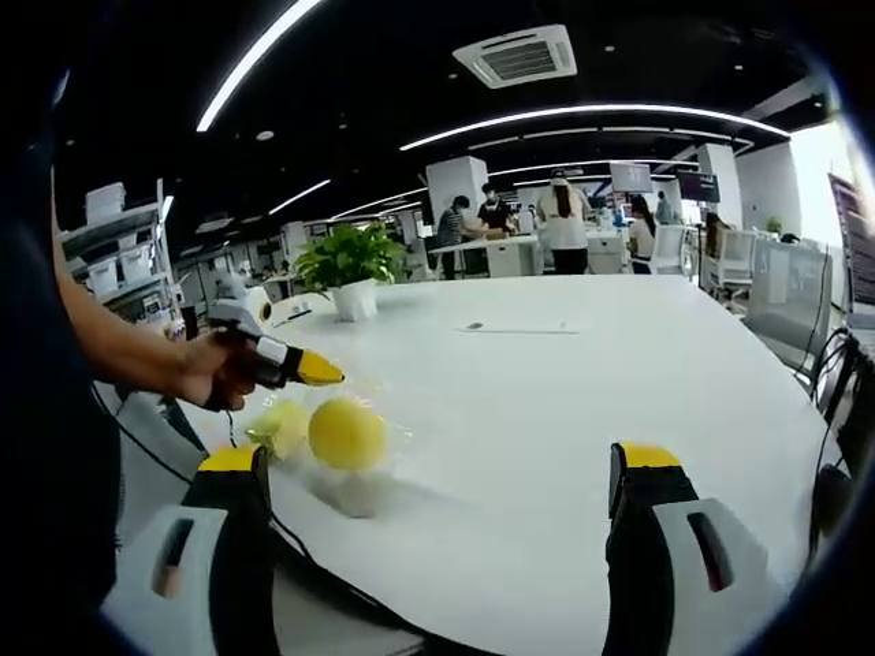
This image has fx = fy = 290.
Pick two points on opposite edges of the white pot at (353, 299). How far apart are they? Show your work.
True size ≈ 13.6 cm
Edge pixels: (337, 307), (375, 297)
Size in the image = √((375 - 337)² + (307 - 297)²) = 39 px
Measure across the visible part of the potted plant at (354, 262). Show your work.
True size ≈ 26.9 cm
Edge pixels: (331, 290), (383, 228)
Size in the image = √((383 - 331)² + (290 - 228)²) = 81 px
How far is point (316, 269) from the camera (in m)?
0.870
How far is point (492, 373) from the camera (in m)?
0.468
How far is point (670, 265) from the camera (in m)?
1.876
